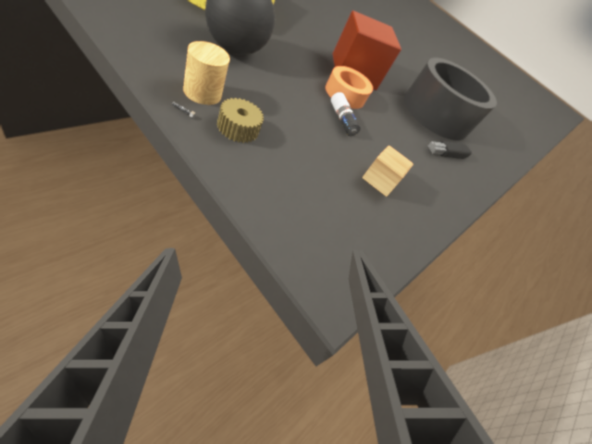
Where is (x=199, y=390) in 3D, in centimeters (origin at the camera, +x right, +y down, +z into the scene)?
(-24.3, 42.5, 85.0)

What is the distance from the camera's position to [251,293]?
3.456 feet

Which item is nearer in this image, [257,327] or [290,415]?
[290,415]

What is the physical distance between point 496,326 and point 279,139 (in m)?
1.42

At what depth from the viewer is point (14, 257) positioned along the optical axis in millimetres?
878

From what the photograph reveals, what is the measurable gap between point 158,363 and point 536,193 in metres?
2.33

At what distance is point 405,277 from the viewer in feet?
0.82

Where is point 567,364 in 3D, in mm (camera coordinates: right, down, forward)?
(556, 293, 692)

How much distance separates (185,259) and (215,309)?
0.18 metres

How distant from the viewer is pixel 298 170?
10.92 inches

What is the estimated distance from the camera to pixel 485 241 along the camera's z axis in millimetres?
1648

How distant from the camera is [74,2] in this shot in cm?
30.3

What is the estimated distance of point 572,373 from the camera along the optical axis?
2.162 feet

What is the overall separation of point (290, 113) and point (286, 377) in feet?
2.70

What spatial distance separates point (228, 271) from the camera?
107.0 cm

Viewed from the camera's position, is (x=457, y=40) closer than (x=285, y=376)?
Yes

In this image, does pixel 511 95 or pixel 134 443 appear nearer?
pixel 511 95
